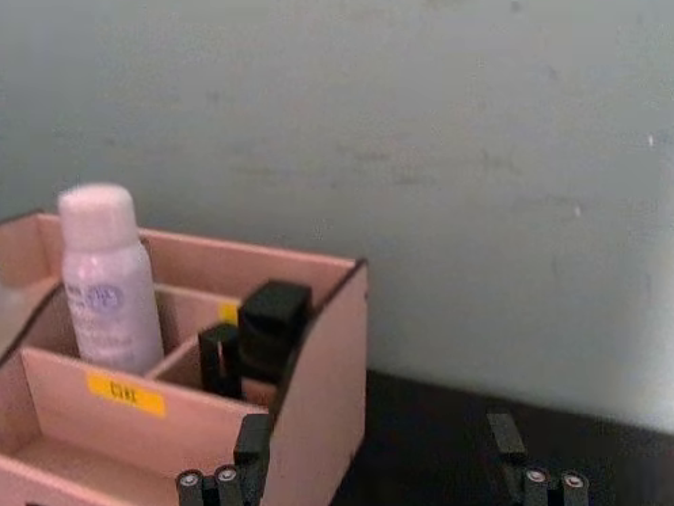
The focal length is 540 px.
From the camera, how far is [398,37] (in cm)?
36.7

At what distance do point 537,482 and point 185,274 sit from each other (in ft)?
0.984

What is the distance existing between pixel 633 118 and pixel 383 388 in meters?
0.267

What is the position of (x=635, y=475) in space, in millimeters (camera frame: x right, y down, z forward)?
(197, 147, 341)

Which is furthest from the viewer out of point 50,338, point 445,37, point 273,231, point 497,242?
point 273,231

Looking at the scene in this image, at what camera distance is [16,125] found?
1.711 ft

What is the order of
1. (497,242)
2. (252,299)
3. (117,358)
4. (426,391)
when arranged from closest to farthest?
(252,299) → (117,358) → (497,242) → (426,391)

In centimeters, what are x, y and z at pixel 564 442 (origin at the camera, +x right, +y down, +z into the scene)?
(16.1, 13.4, 36.9)

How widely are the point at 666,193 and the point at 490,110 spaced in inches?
5.00

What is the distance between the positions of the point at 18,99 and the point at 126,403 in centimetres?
37.4

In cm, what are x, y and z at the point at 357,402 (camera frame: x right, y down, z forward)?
(1.4, 9.9, 35.2)

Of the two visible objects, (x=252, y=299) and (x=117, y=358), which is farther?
(x=117, y=358)

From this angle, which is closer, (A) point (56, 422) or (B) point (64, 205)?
(B) point (64, 205)

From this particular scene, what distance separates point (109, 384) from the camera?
27.8 centimetres

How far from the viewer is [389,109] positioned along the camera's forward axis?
38.6cm

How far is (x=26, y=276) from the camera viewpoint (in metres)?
0.421

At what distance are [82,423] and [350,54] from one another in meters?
0.294

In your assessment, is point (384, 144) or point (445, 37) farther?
point (384, 144)

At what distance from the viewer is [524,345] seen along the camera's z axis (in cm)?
41.3

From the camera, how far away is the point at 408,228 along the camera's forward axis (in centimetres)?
41.3

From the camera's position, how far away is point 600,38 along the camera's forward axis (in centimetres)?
32.5

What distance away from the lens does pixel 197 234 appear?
490 mm

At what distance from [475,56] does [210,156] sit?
0.228 meters
